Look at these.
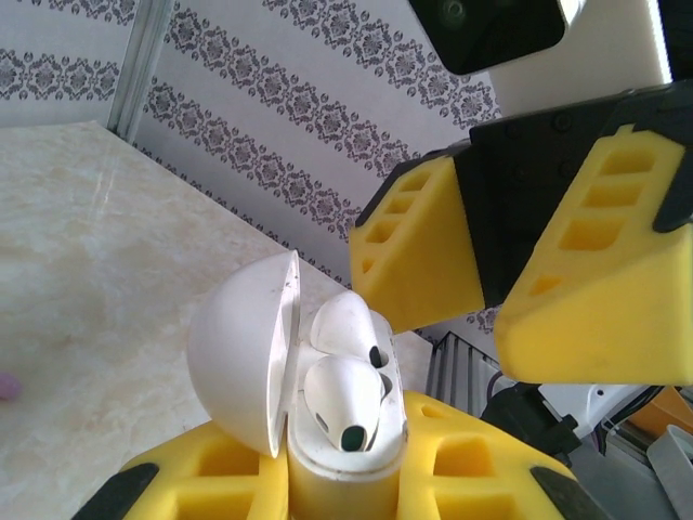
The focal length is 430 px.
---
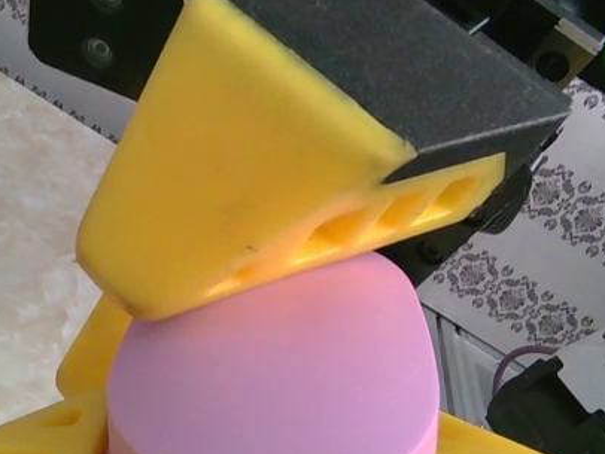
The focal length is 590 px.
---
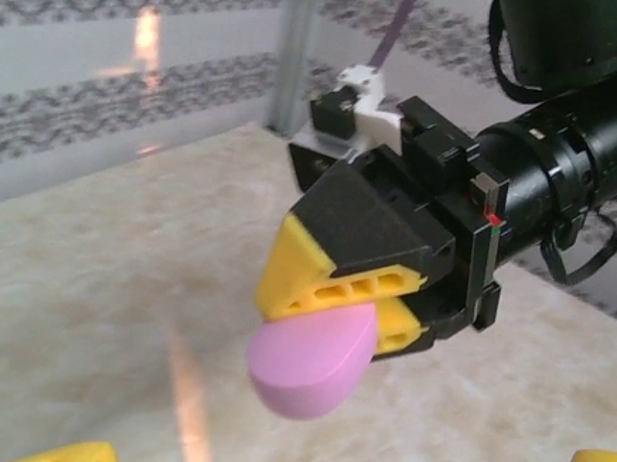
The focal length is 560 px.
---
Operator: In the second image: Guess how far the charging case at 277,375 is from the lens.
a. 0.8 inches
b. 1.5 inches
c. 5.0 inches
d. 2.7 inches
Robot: d
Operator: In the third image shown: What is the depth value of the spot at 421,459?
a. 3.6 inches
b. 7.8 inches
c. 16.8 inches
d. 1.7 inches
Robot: c
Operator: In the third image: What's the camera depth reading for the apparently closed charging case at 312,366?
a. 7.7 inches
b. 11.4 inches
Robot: a
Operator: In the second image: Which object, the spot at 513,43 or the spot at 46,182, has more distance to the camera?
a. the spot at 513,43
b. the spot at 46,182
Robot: b
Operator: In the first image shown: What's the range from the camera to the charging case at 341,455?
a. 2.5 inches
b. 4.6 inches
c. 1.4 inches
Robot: a
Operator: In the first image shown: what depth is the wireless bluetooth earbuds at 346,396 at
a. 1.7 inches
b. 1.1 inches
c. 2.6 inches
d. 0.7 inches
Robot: c
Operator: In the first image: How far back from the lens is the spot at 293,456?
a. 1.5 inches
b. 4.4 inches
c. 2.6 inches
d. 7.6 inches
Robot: c
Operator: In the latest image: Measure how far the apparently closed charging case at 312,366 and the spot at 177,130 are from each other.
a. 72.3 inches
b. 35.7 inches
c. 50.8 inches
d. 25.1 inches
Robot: d
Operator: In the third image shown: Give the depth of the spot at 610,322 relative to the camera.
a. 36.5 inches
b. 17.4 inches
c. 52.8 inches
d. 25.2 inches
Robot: d
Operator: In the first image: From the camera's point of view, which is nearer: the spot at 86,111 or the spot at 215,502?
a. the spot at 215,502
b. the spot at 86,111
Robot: a
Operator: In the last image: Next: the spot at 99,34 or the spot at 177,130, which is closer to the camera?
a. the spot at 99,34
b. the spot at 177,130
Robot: a
